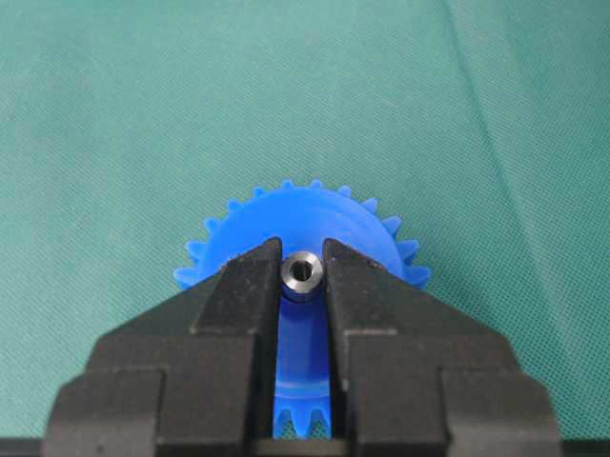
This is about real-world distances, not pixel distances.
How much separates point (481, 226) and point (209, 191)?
0.333ft

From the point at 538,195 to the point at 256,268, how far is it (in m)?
0.144

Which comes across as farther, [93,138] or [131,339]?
[93,138]

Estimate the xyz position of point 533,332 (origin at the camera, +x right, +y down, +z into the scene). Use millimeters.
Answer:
(79, 32, 210)

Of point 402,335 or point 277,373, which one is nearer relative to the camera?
point 402,335

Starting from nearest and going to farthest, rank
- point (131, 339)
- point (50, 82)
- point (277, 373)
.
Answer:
point (131, 339)
point (277, 373)
point (50, 82)

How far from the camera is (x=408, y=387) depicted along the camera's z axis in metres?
0.082

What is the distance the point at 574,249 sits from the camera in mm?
222

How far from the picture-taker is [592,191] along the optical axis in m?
0.231

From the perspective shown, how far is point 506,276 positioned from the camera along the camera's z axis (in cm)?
21.8

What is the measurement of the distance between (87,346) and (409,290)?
5.30 inches

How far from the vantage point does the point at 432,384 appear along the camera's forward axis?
3.24 inches

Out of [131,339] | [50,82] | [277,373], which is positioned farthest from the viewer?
[50,82]

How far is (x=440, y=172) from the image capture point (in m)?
0.235

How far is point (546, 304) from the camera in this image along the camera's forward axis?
214mm

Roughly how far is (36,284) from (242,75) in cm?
11.4

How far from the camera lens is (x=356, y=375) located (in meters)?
0.088

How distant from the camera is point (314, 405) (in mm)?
171

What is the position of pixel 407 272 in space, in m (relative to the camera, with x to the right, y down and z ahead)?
(0.031, 0.010, 0.184)

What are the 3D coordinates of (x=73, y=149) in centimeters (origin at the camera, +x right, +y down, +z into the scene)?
(-8.8, -3.4, 24.0)

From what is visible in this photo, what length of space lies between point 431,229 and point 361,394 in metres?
0.148

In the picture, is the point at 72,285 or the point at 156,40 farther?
the point at 156,40

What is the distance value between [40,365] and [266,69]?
142 millimetres
